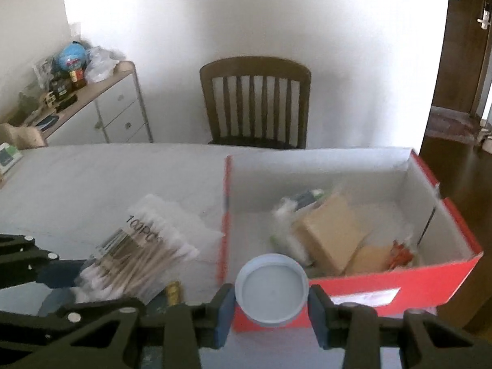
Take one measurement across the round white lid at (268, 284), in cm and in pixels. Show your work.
Actual size ≈ 3.6 cm
Opposite edges: (255, 257), (288, 322)
Apparent size = √((288 − 255)² + (322 − 257)²) = 73 px
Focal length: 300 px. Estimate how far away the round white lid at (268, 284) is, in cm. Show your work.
Distance from the camera = focal length × actual size / apparent size = 300 × 3.6 / 73 = 14.8 cm
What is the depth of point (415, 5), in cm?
79.1
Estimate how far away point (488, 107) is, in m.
2.174
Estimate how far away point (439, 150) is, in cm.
199.5
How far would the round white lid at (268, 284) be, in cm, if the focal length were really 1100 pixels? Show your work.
Distance from the camera = focal length × actual size / apparent size = 1100 × 3.6 / 73 = 54.2 cm
